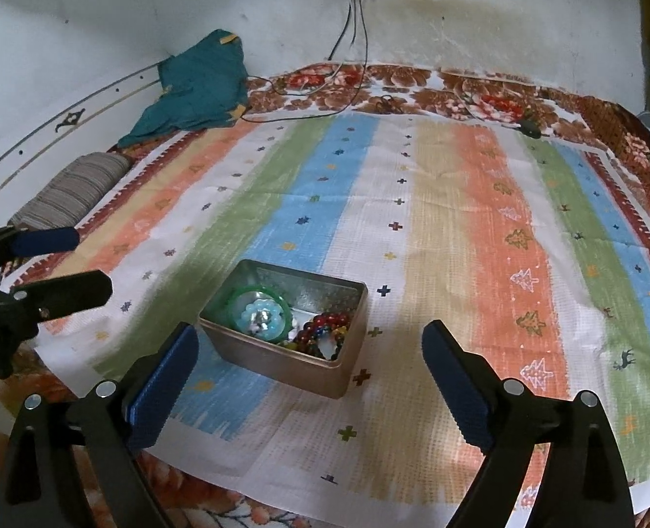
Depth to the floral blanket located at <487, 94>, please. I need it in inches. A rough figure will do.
29 in.
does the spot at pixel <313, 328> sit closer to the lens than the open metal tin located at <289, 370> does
No.
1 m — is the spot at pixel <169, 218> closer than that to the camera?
Yes.
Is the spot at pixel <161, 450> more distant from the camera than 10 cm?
Yes.
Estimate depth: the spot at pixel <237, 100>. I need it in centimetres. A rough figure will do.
89 cm.
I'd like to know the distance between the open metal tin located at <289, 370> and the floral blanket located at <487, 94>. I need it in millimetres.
948 mm.
